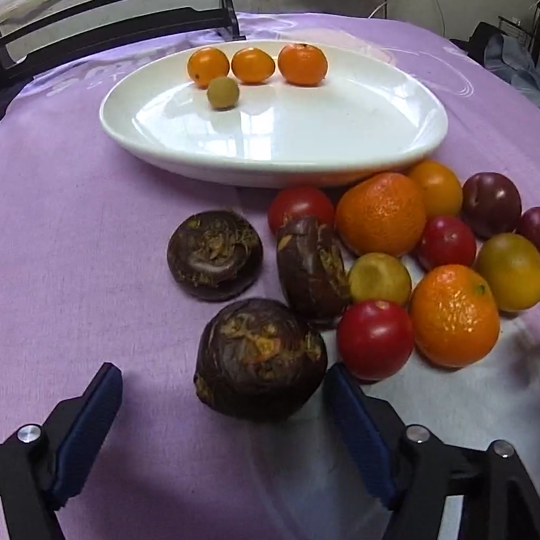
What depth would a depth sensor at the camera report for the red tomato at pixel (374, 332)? approximately 10.1 centimetres
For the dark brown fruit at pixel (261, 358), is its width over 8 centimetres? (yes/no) no
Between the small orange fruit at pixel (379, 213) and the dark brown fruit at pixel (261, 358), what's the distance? approximately 7.8 centimetres
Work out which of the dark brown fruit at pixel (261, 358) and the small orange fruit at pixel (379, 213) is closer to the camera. the dark brown fruit
